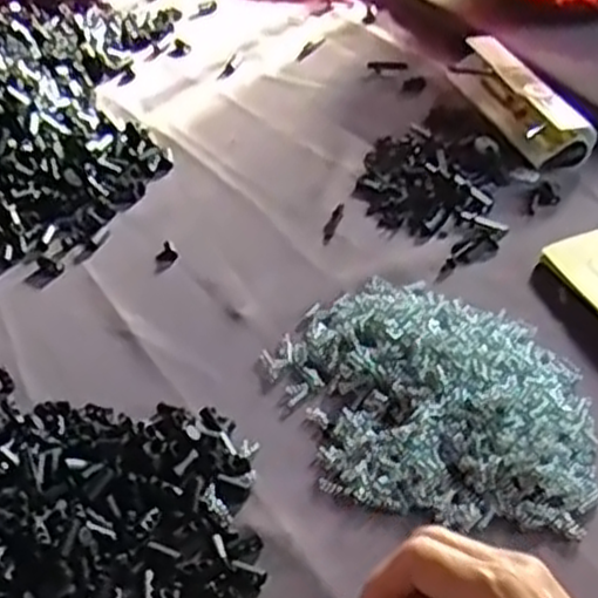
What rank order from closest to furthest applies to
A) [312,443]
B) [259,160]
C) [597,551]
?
1. [597,551]
2. [312,443]
3. [259,160]

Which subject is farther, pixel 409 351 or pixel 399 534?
pixel 409 351

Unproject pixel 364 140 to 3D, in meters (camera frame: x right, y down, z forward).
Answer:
(0.052, -0.123, 0.718)

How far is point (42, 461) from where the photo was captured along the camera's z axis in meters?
0.44

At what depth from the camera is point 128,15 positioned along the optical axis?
90.4 cm

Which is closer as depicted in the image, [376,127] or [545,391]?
[545,391]

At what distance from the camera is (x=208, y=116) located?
76.2 centimetres

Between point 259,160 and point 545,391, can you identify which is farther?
point 259,160

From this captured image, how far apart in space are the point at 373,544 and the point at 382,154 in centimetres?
35.9

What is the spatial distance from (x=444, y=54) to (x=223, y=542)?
0.55m

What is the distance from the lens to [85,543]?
16.10 inches

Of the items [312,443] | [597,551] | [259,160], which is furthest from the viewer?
[259,160]

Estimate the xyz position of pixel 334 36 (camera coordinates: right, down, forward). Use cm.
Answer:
(3.5, -24.3, 87.0)

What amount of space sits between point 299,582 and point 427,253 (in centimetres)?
27.1

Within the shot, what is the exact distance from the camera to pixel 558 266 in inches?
22.35

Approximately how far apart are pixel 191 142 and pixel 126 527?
38.6cm

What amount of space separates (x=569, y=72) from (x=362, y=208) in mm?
243

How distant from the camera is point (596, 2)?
80.6 cm

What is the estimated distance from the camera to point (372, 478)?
44.7 centimetres

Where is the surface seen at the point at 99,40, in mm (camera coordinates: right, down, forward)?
(-184, -234, 859)

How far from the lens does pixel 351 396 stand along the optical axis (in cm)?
49.4

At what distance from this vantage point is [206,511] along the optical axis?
0.43 metres

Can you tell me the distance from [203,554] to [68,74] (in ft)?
1.72
